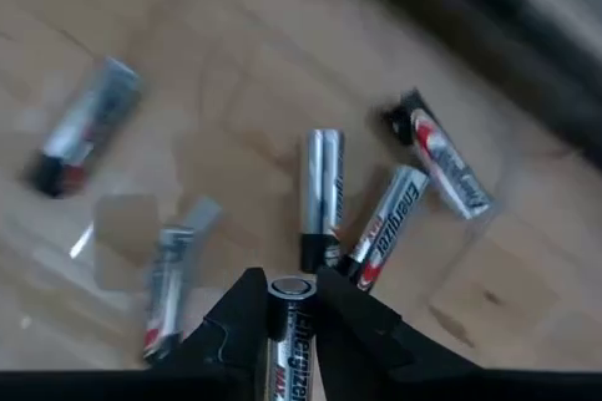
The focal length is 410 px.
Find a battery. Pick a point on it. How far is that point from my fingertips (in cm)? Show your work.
Where the fingertips would meet: pixel (285, 285), depth ~ 10.9 cm
Battery: pixel (106, 101), depth ~ 13.8 cm
Ahead = object depth - fingertip depth = 13.8 - 10.9 = 2.9 cm
Right of the fingertips ~ -5.8 cm
Down from the fingertips ~ -5.8 cm
Distance = sqrt(ahead**2 + right**2 + down**2) = sqrt(2.9**2 + (-5.8)**2 + (-5.8)**2) = 8.7 cm
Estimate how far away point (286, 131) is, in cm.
15.4
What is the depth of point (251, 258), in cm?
15.9
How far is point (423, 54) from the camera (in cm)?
15.3
